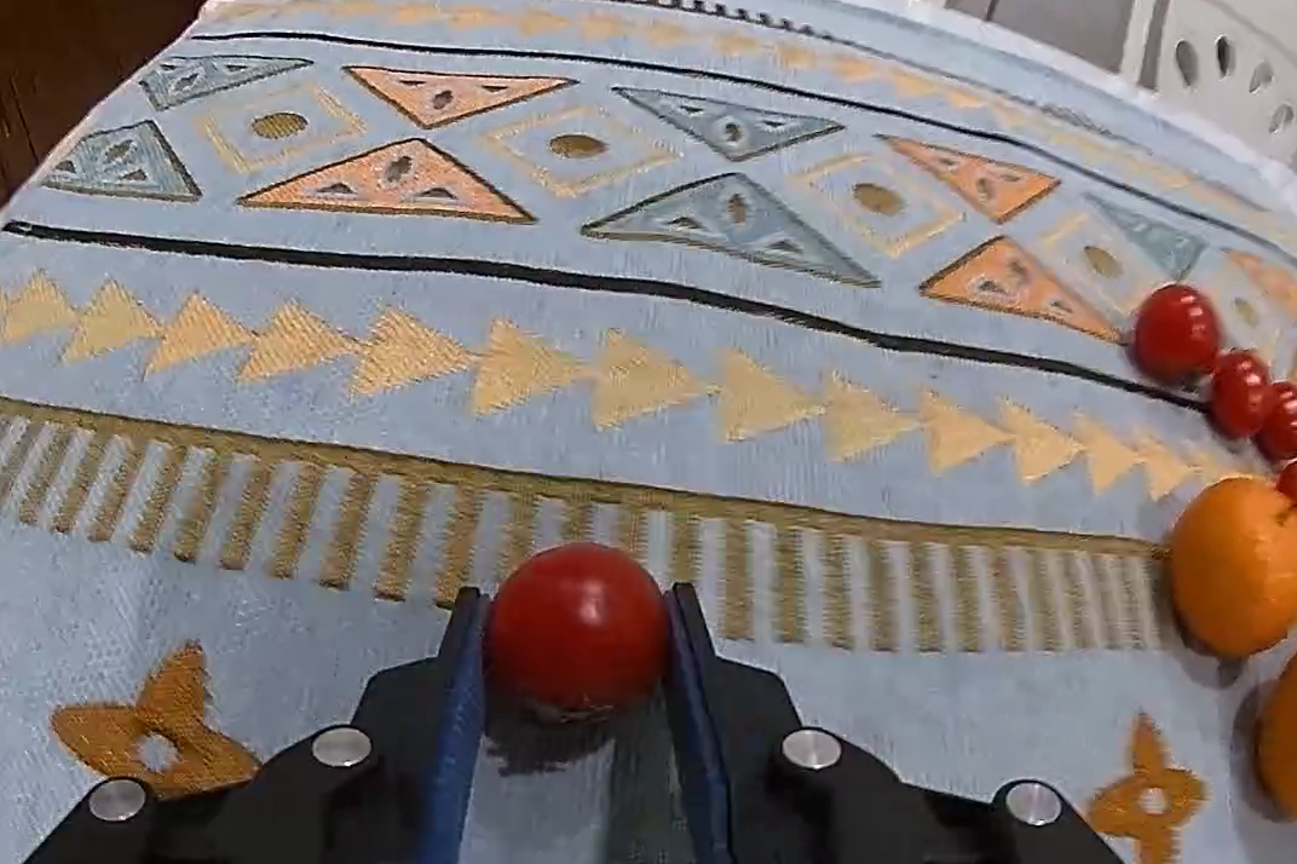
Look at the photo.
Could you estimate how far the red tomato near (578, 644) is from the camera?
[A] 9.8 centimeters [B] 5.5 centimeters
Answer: A
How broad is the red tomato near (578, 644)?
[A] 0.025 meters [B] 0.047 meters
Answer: A
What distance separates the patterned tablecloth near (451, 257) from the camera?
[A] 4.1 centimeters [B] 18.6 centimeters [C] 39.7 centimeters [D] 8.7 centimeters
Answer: B
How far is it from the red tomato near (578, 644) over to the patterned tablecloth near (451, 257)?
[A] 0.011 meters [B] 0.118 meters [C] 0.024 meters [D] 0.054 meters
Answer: B
